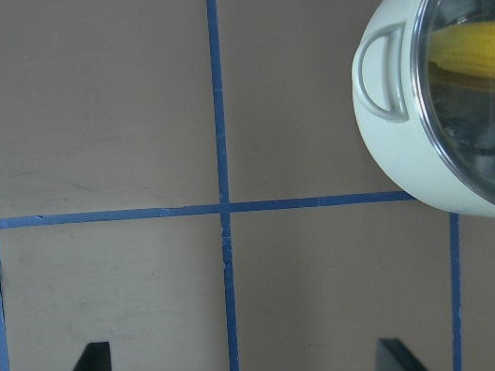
Does the TCP fall short of the corn after 10 cm along its heading? Return a boolean. true
tcp to the lid along the approach axis, how far around 22.0 cm
How far to the left or right of where the gripper is pointing is the corn? 20.6 cm right
Is the lid found on the right side of the jaws from the camera's view? Return a boolean. true
